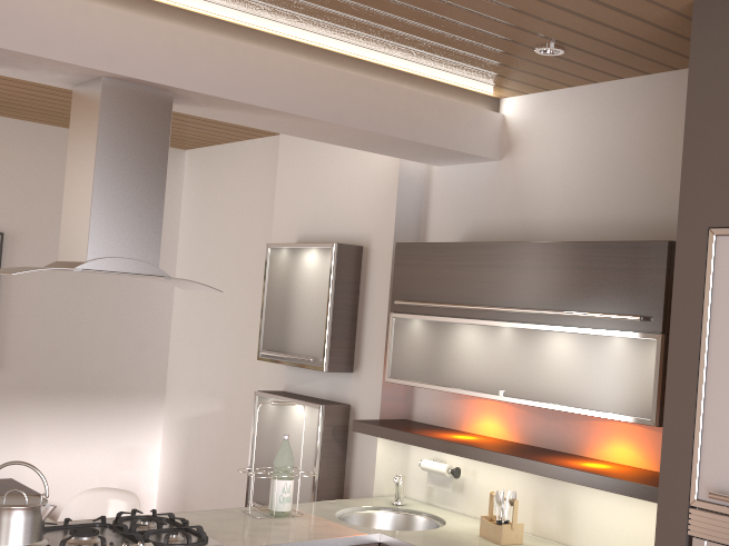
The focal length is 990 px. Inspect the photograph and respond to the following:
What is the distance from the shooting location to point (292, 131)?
3942 mm

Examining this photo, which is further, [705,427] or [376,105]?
[376,105]

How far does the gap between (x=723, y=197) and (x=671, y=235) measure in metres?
0.85

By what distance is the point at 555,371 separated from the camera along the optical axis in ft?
11.3

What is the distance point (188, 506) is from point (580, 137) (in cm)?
358

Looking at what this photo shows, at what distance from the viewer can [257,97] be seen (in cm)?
348

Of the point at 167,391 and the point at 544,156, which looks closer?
the point at 544,156

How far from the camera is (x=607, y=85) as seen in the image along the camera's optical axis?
12.4ft

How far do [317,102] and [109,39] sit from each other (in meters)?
0.79

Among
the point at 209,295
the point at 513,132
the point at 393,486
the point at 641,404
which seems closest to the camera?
the point at 641,404

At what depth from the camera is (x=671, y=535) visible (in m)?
2.67

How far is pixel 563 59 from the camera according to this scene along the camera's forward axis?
3515mm

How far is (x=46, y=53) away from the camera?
304 centimetres

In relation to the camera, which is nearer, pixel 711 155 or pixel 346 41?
pixel 711 155

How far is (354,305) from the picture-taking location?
465 centimetres

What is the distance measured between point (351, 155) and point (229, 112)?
4.05ft

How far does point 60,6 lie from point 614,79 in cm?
199

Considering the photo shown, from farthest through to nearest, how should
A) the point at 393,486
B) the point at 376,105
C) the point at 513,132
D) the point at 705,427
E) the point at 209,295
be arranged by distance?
the point at 209,295
the point at 393,486
the point at 513,132
the point at 376,105
the point at 705,427

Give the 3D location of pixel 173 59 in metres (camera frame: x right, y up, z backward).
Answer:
(-0.62, 0.70, -3.29)

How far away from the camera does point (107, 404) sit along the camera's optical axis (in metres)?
6.27

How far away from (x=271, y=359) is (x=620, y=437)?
196cm

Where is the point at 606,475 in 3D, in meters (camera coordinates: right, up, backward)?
(0.81, -0.68, -3.26)

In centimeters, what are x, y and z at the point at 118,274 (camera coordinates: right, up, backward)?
(-80, 0, -328)
